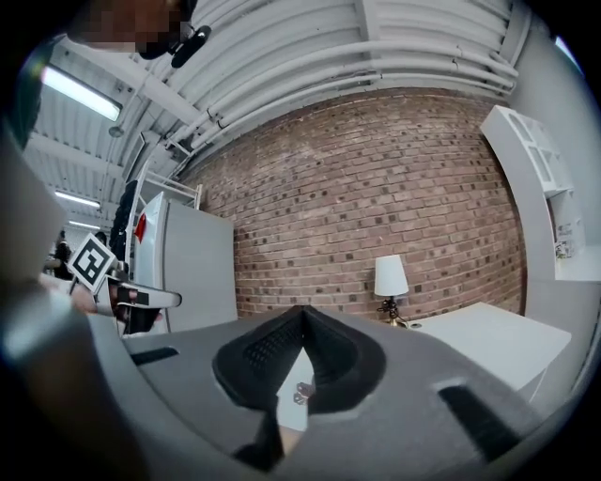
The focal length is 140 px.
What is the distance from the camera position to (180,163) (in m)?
1.43

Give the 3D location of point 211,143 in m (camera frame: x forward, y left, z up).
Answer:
(1.457, 1.173, 1.204)

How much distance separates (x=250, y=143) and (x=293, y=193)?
821 millimetres

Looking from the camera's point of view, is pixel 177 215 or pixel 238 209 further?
pixel 238 209

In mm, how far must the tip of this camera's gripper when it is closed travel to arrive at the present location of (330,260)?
727

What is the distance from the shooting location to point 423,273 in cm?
61.9

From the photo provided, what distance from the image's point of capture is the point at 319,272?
0.82 m

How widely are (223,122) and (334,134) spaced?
1088mm

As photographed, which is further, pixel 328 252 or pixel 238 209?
pixel 238 209

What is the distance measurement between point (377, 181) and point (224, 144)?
1695 mm

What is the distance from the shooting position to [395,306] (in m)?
0.56

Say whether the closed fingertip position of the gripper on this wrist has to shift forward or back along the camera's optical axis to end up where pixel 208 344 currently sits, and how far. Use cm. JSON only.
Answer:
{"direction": "back", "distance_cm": 5.8}

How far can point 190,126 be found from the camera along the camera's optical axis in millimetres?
984

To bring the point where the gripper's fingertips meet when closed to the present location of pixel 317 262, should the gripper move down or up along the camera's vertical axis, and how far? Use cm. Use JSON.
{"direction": "down", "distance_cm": 10.6}

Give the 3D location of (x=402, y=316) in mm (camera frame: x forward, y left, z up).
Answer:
(620, -550, -441)

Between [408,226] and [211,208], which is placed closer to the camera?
[408,226]

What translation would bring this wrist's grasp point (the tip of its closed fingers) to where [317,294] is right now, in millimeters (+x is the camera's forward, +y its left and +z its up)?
(693, -100, -294)

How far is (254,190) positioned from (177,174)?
1.60 meters

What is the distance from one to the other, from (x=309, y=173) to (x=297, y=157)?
0.626 feet

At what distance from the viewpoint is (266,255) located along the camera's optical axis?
95.8cm

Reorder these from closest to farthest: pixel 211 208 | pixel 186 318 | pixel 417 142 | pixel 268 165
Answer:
pixel 186 318 → pixel 417 142 → pixel 268 165 → pixel 211 208

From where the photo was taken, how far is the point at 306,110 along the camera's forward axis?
1.05m

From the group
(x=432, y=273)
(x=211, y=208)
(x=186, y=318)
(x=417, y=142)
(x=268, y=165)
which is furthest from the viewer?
(x=211, y=208)

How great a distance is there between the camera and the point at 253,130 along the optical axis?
125.1cm

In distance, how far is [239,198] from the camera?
1129 mm

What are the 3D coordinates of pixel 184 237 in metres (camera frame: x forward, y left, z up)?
(0.627, 0.627, -0.007)

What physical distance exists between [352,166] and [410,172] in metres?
0.37
